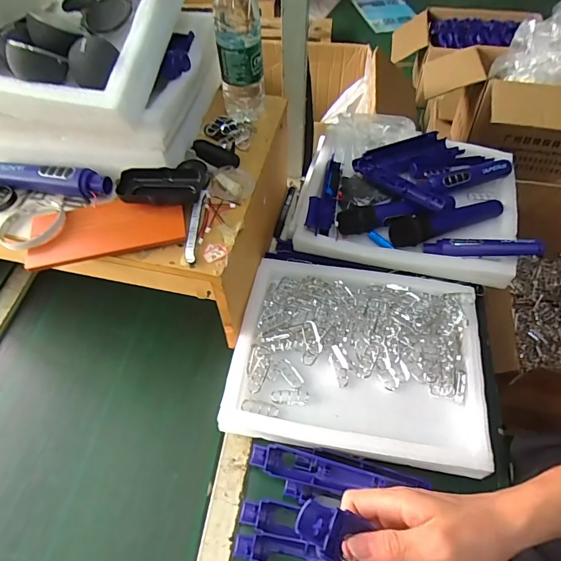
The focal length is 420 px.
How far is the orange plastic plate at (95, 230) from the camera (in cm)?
53.7
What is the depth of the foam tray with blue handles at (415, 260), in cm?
76.1
